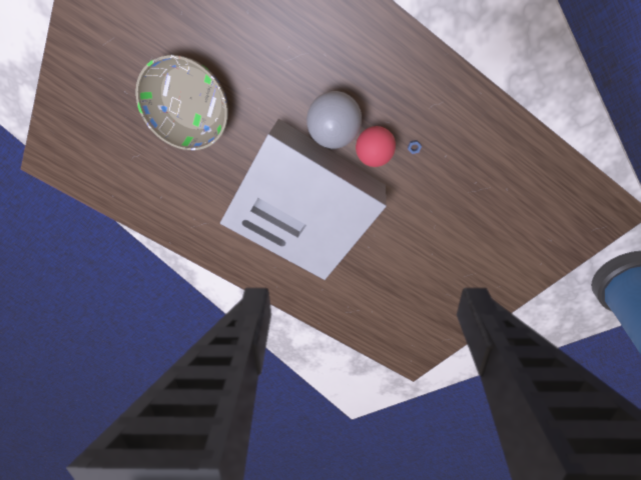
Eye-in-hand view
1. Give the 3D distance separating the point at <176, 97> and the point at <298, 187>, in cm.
about 17.0 cm
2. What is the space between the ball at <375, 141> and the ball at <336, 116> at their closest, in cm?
about 0.4 cm
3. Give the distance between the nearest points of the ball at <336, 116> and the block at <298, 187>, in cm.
about 1.3 cm
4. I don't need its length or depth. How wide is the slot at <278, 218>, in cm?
about 2.2 cm
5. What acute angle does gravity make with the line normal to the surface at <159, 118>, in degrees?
about 62°
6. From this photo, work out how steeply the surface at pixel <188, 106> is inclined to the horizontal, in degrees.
about 0°
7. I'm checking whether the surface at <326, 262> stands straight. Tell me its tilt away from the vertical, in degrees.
about 90°
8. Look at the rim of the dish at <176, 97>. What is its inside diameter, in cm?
about 9.3 cm
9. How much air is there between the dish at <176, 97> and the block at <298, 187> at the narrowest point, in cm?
about 4.4 cm
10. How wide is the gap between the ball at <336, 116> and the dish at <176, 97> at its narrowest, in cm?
about 8.4 cm
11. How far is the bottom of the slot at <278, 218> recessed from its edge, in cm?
about 1.4 cm
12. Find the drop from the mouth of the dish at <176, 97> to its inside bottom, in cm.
about 2.7 cm
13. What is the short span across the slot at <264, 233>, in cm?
about 1.1 cm
